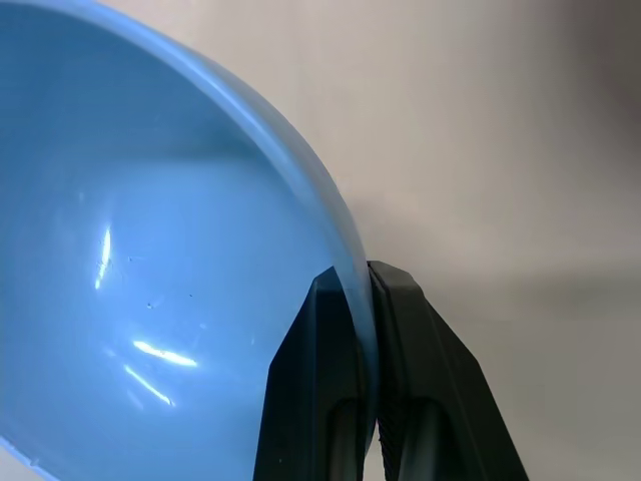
### Please tell me the depth of pixel (44, 211) as seen from the camera.
(a) 5.3 inches
(b) 10.2 inches
(c) 19.7 inches
(d) 37.9 inches
(a)

### what is distance of pixel (246, 271) to the camera
(a) 2.5 inches
(b) 4.8 inches
(b)

### Check which of pixel (191, 199) and pixel (358, 334) is farther from the camera.
(a) pixel (358, 334)
(b) pixel (191, 199)
(b)

